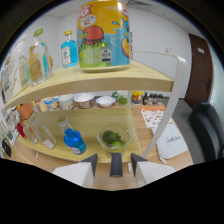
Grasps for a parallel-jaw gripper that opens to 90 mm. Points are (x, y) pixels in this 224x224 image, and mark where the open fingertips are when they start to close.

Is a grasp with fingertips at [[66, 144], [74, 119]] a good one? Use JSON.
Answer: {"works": true}

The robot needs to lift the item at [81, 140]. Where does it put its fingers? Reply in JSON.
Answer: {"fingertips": [[56, 141], [81, 123]]}

